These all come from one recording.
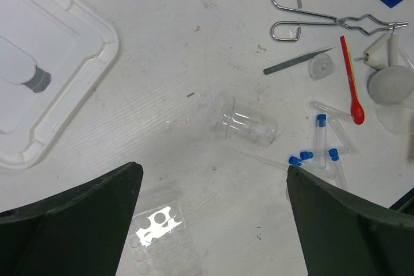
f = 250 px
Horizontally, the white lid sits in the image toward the left.
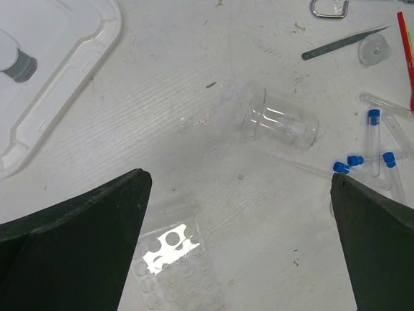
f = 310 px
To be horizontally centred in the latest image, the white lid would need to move right.
